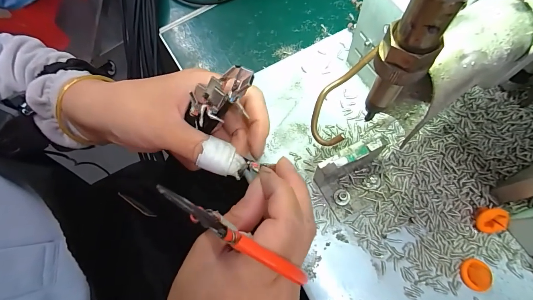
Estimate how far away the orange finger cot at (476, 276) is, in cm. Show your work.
Edge pixels: (475, 258), (475, 291)
Actual span ≈ 2.2 cm
Span in the image = 291 - 258 = 33 px
Focal length ≈ 280 px
Depth = focal length · actual span / span in the image = 280 · 2.2 / 33 = 18.7 cm
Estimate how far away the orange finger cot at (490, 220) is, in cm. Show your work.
Edge pixels: (474, 220), (509, 220)
Actual span ≈ 2.5 cm
Span in the image = 509 - 474 = 35 px
Depth = focal length · actual span / span in the image = 280 · 2.5 / 35 = 20.0 cm
